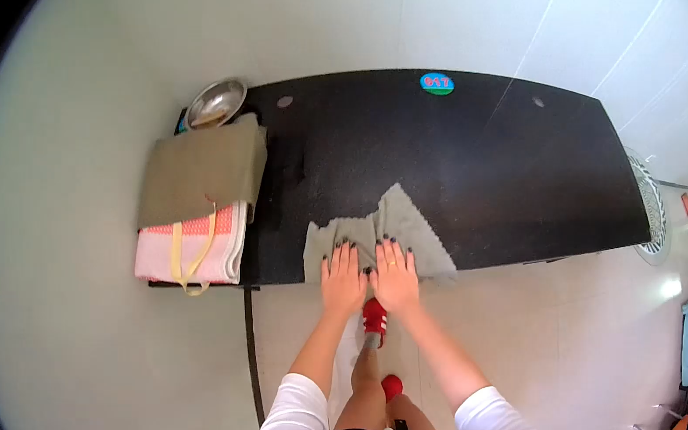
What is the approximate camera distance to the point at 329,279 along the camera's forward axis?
1.691ft

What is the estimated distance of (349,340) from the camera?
2.068 metres

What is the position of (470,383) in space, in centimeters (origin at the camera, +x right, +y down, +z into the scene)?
(15.9, 21.5, 27.0)

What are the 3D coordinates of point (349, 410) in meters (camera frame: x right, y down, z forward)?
(0.001, 0.524, 0.594)

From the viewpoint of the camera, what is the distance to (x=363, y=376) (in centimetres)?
77.4

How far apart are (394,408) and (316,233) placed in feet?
1.829

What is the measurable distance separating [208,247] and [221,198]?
110 millimetres

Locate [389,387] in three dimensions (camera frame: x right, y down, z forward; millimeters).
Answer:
(194, 803, 1066)

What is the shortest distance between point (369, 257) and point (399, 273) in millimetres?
69

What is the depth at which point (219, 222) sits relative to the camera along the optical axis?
556mm

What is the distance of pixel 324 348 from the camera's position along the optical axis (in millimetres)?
375

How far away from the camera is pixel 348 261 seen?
1.764ft

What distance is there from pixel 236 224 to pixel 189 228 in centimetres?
13.4

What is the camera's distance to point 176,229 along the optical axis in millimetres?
559

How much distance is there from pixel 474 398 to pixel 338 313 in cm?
26.9

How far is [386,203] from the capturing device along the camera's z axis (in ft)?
1.864

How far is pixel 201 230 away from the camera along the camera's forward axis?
1.831 ft
